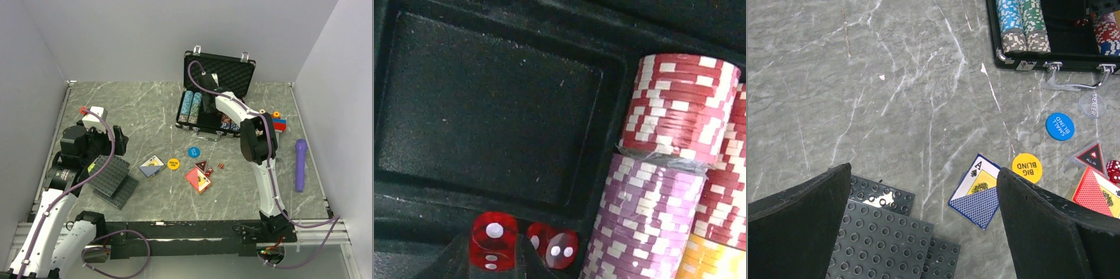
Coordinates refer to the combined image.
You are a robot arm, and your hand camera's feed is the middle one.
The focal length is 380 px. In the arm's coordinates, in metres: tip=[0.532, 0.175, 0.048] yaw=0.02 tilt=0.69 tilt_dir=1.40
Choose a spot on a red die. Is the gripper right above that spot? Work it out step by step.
Red die: pixel (493, 238)
Where the gripper would land: (485, 222)
Offset right in the picture: about -0.002 m
Offset up in the picture: about 0.007 m, after correcting for the viewing angle (in raw pixels, the point is below the landing spot)
Picture right, in the arm's axes = (cos(yaw), sin(yaw)) = (cos(0.02), sin(0.02)) = (1.000, 0.020)
Picture up, in the arm's axes = (-sin(yaw), cos(yaw)) = (-0.020, 1.000)
Move = offset right * picture right + offset up * picture up = -0.002 * (1.000, 0.020) + 0.007 * (-0.020, 1.000) = (-0.002, 0.007) m
Goal = tip + move = (0.532, 0.175) + (-0.002, 0.007) = (0.530, 0.182) m
Length of the move = sqrt((-0.002)^2 + 0.007^2) = 0.007 m
Lined up (within 0.02 m)? 0.007 < 0.02, so yes
